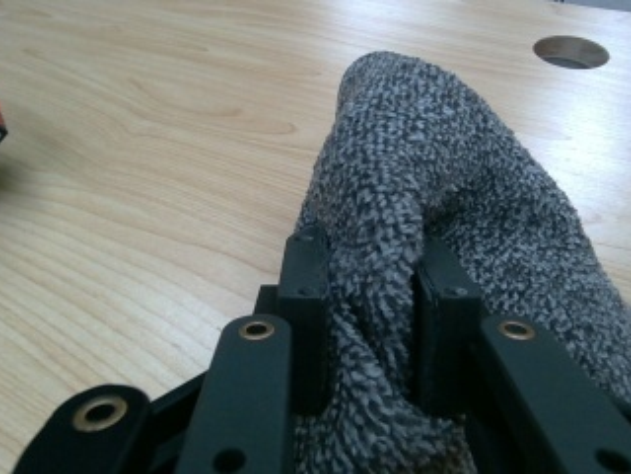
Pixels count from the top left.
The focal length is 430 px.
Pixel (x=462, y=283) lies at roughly 7.5 centimeters from the camera.
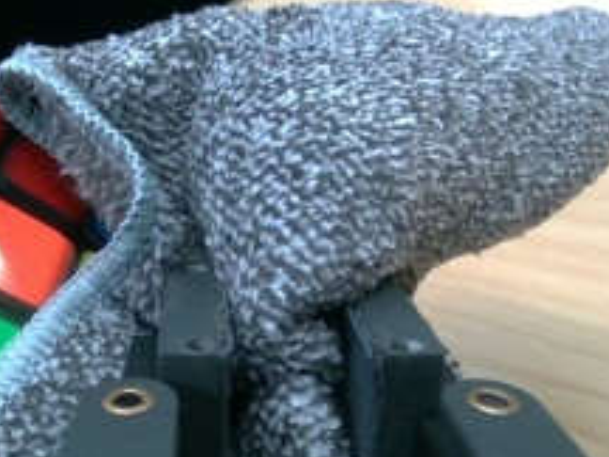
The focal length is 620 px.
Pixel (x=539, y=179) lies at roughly 10.0 centimeters from the camera.
